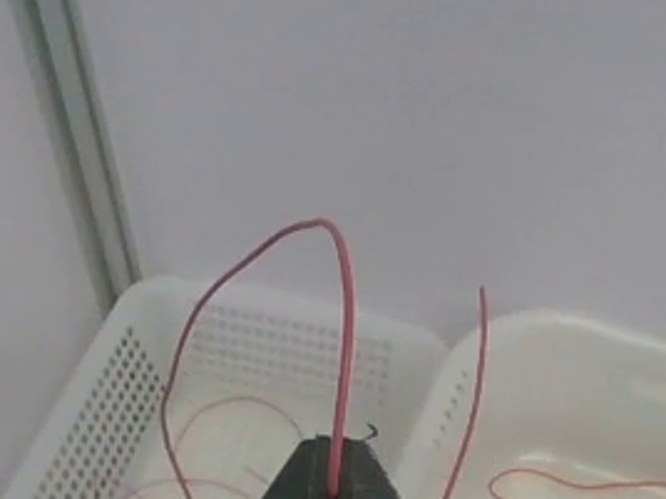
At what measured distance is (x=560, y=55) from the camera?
562 millimetres

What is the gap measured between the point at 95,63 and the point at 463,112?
245 mm

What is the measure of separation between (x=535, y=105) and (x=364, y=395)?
29.8 centimetres

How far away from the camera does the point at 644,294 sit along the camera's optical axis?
67.0cm

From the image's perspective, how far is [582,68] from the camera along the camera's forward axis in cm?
56.5

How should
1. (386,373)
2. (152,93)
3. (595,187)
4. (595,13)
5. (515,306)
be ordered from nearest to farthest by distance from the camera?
(595,13)
(595,187)
(152,93)
(515,306)
(386,373)

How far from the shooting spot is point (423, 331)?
2.459ft

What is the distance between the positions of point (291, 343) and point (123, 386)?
0.450ft

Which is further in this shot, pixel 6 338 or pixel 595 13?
pixel 6 338

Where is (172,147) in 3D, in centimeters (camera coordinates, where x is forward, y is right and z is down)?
(69.3, -11.7, -7.0)

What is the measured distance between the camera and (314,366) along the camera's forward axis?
78.7 centimetres

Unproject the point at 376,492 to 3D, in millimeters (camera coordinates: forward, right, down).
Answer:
(114, 4, 29)

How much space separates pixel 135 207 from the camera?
748 mm

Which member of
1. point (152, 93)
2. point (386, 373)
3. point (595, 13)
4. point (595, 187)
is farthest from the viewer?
point (386, 373)

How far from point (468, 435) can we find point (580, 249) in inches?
6.05

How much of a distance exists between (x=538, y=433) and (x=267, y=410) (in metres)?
0.223

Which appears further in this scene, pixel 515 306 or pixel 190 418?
pixel 190 418

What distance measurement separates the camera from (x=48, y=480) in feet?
2.197

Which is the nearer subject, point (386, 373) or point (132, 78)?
point (132, 78)

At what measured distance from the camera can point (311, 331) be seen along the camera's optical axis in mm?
769

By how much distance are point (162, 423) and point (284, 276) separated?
0.166 m

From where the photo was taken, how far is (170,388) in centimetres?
81.9

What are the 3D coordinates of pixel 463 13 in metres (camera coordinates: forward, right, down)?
(0.561, 0.070, -0.131)
